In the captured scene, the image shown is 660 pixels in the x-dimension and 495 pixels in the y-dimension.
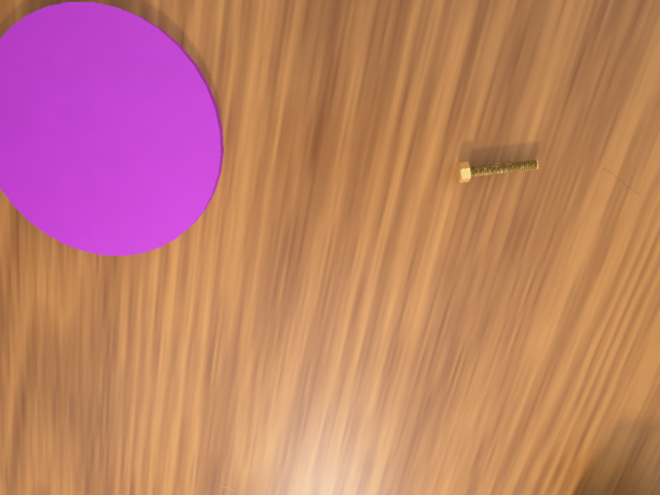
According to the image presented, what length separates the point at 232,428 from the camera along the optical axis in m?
0.22

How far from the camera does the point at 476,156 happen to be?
0.17 meters

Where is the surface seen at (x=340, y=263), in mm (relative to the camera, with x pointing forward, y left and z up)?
(189, -4, -6)

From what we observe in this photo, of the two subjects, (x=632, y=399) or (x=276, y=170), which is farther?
(x=632, y=399)

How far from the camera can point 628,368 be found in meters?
0.20

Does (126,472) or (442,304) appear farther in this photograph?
(126,472)

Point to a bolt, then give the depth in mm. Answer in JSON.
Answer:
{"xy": [493, 168], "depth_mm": 169}

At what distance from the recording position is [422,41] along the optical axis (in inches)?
6.40

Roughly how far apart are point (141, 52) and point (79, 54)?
0.072ft

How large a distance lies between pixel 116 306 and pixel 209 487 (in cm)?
9.8

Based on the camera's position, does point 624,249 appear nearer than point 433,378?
Yes

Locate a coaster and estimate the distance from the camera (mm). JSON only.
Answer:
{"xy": [105, 129], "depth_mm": 173}

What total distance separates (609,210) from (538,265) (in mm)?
31

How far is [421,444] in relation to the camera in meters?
0.21

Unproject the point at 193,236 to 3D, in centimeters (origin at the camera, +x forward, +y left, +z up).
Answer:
(18.9, 5.4, 0.4)

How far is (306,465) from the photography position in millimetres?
220

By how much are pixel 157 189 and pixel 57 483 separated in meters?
0.16

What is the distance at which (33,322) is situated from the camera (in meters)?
0.20

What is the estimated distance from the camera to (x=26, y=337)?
0.679 ft
